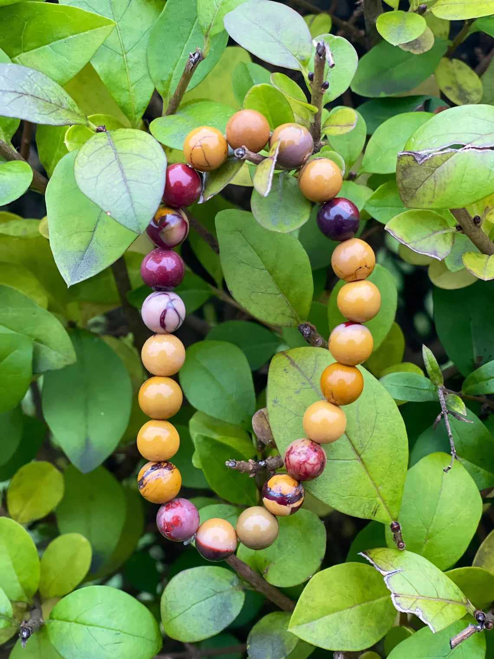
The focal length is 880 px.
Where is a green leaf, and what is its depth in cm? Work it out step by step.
Position in the image: (353, 451)
Edges: (278, 352), (398, 510)
Span in pixels = √((398 − 278)² + (510 − 352)²) = 198 px
True span ≈ 3.7 cm
Depth = focal length × true span / span in pixels = 880 × 3.7 / 198 = 16.4 cm
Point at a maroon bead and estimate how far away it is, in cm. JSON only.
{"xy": [339, 219], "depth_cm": 16.0}
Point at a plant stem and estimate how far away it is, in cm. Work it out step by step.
Position in the image: (261, 584)
Edges: (227, 558), (292, 610)
Span in pixels = √((292 − 227)² + (610 − 558)²) = 83 px
True span ≈ 1.6 cm
Depth = focal length × true span / span in pixels = 880 × 1.6 / 83 = 17.0 cm
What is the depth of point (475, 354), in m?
0.197
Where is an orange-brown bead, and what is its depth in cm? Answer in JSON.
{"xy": [324, 422], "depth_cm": 15.9}
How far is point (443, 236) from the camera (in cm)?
16.2
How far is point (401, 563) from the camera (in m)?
0.156
